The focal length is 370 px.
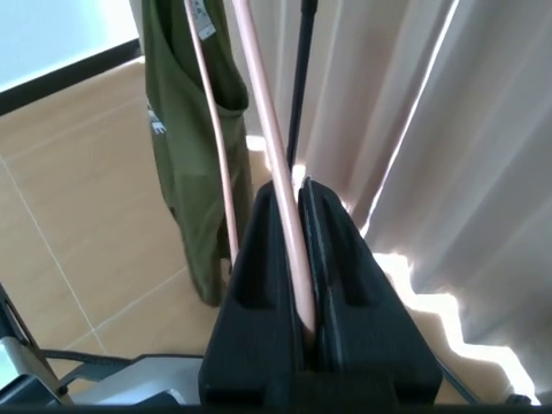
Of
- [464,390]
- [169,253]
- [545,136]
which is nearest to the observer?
[545,136]

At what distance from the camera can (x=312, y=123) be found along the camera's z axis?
100.5 centimetres

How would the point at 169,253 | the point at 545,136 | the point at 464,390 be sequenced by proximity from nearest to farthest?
the point at 545,136
the point at 464,390
the point at 169,253

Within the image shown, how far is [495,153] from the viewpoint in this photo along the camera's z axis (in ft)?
2.175

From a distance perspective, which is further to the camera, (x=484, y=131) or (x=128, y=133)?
(x=128, y=133)

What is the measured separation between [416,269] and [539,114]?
1.877ft

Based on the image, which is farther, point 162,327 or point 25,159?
point 25,159

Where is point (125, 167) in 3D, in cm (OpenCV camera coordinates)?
(-55.2, -14.6, 135.4)

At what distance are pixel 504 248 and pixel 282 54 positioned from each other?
2.124ft

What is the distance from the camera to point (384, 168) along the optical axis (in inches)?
34.90

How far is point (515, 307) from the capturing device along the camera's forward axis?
858mm

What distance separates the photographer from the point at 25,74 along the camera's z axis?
1.485 meters

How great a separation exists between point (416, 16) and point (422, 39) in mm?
42

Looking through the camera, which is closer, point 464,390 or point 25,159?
point 464,390

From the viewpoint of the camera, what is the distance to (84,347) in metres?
1.010

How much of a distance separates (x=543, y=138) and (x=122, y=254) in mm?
1104

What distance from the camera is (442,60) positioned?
62.4 centimetres

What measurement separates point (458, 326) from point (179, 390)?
73.9 cm

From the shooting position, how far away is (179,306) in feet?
3.513

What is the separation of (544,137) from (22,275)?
136.4 centimetres

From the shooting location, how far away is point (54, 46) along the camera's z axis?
1485 mm

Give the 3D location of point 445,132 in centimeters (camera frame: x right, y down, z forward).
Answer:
(31.0, -13.6, 68.6)

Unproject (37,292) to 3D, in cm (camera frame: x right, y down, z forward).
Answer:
(-72.2, 25.9, 109.9)
